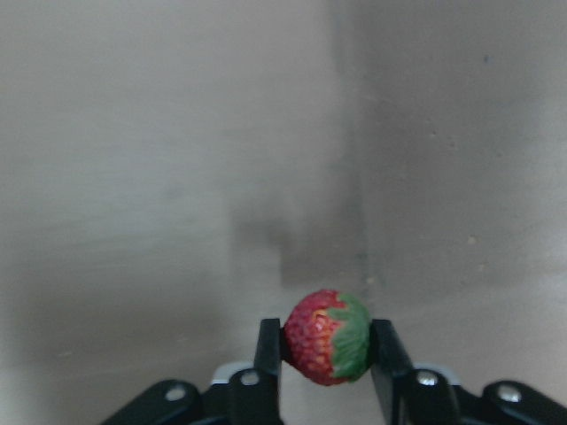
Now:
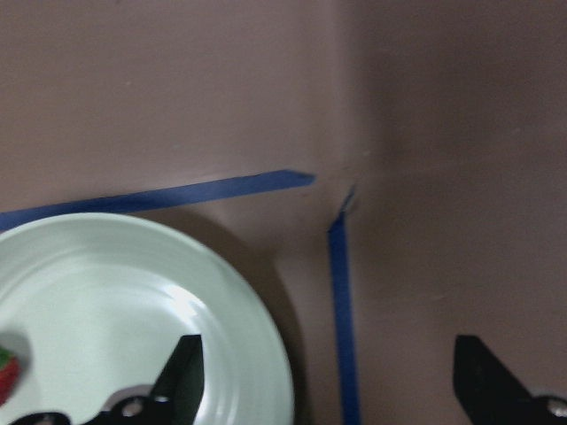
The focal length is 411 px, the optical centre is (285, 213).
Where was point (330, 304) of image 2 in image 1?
out of view
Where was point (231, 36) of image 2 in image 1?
out of view
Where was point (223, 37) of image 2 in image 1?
out of view
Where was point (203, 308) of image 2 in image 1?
out of view
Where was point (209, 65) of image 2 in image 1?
out of view
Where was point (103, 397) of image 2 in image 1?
out of view
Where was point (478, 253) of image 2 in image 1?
out of view
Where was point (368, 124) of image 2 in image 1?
out of view
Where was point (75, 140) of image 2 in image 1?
out of view
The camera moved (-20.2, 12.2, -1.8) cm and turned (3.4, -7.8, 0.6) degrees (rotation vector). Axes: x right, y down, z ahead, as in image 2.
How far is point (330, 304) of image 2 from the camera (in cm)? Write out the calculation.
Same point in image 1: out of view, so can't triangulate
Depth ≈ 21.6 cm
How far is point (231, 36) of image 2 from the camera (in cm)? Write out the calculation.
Same point in image 1: out of view, so can't triangulate
Depth ≈ 20.6 cm
